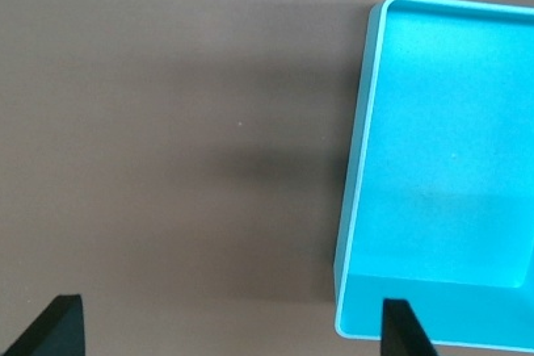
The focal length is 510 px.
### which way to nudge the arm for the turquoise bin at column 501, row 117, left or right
That's right.

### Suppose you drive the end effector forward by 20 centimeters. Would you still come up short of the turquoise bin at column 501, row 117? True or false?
true

